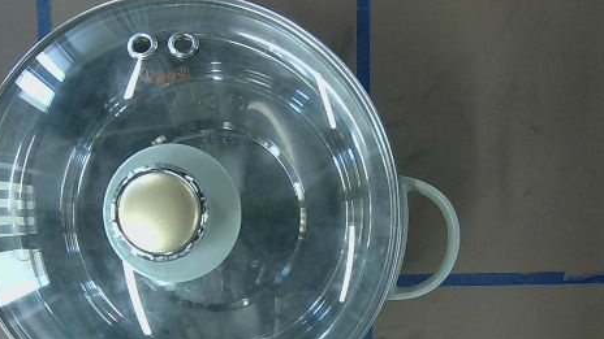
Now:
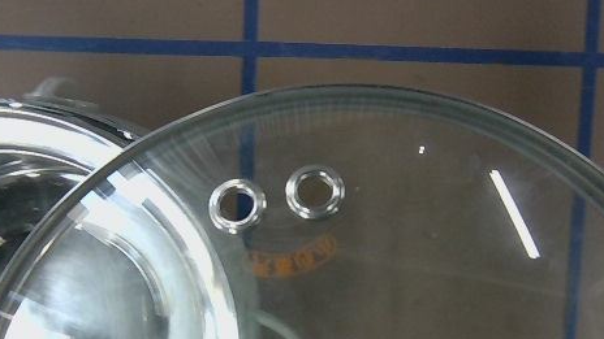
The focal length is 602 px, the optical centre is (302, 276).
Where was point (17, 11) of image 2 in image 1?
out of view
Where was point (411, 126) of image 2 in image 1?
out of view
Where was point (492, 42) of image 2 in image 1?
out of view
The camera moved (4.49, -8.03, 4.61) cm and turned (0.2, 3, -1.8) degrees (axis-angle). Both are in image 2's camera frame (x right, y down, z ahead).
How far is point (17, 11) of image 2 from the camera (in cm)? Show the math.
Match in image 1: out of view, so can't triangulate
Depth by eye: about 39.6 cm
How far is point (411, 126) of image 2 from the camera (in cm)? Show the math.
Match in image 1: out of view, so can't triangulate
Depth by eye: about 19.3 cm
